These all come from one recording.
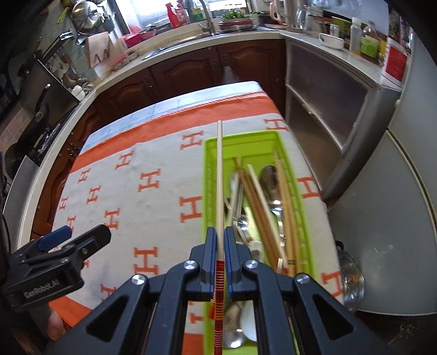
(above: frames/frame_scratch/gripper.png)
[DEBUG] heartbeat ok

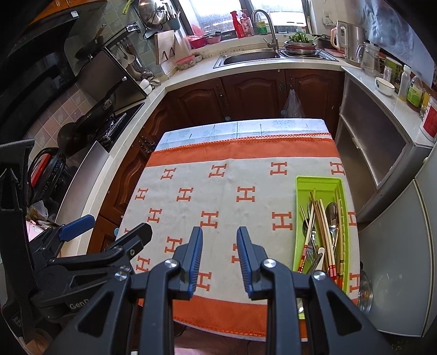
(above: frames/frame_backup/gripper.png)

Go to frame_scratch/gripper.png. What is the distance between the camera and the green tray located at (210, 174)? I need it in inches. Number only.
9.5
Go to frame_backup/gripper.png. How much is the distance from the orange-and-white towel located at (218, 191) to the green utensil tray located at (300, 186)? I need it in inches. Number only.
8.3
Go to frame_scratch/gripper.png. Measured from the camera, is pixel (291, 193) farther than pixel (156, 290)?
Yes
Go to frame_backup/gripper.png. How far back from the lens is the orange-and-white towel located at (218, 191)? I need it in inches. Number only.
17.5
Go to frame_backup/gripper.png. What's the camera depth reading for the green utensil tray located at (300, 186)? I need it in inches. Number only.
14.4
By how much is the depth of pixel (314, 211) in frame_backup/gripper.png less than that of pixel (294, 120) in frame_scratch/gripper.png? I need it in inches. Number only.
22.4
